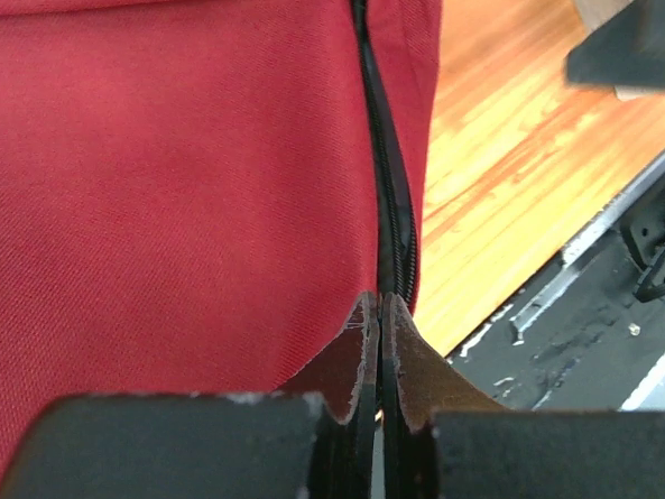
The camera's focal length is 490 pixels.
### From the camera, how far is the ribbed black zipper at <391, 197> in metres? Format: JSON
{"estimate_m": 0.21}

### If I drew a straight line from the spot at <638, 304> to the student bag at <126, 175>, how long would it be in metres? Format: JSON
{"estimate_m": 0.31}

### Which is the more distant of the student bag at <126, 175> and the table at <506, 141>? Format: JSON
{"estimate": "table"}

### Find the distance between the spot at <376, 233> and the camera. Answer in metres. Format: JSON
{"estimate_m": 0.21}

